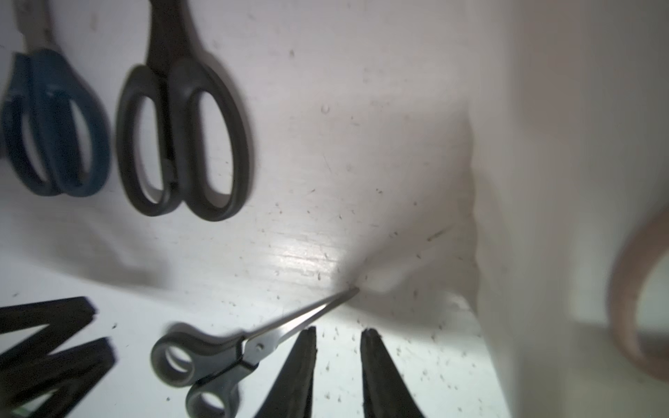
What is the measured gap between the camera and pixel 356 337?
0.364 feet

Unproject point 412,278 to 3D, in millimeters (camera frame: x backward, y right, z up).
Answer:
(-99, 34, -28)

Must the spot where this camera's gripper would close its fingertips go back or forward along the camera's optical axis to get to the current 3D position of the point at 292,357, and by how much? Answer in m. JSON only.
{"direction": "back", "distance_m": 0.018}

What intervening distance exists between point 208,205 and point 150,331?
9.5cm

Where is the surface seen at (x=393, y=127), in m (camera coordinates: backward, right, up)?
(-0.088, 0.023, 0.028)

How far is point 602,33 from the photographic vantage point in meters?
0.069

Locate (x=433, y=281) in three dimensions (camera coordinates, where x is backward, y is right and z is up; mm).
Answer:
(-97, 42, -29)

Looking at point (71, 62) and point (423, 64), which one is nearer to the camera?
point (423, 64)

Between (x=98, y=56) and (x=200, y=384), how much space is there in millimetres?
169

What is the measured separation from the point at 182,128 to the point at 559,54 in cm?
13.8

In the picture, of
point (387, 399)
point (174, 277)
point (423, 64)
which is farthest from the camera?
point (174, 277)

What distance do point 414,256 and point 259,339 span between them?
0.089 metres

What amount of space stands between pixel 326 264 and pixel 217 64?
0.307 ft

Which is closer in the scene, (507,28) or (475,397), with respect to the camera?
(507,28)

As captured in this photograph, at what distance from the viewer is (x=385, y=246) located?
3.88 inches

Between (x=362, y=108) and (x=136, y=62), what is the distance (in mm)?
108

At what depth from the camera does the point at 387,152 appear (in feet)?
0.297

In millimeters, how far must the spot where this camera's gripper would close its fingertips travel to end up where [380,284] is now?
29

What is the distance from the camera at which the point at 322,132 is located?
9.4 centimetres

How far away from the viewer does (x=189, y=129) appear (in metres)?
0.101

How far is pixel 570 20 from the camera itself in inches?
2.75

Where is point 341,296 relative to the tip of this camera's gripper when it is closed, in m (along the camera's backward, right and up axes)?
(-0.013, 0.003, 0.012)

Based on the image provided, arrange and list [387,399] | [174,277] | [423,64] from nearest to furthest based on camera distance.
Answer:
[387,399] < [423,64] < [174,277]

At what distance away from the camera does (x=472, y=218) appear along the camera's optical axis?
0.089 meters

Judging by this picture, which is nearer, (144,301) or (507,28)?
(507,28)

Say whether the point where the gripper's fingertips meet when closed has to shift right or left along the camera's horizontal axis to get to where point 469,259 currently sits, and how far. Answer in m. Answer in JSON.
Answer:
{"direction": "right", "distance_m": 0.053}

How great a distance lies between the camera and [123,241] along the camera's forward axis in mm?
133
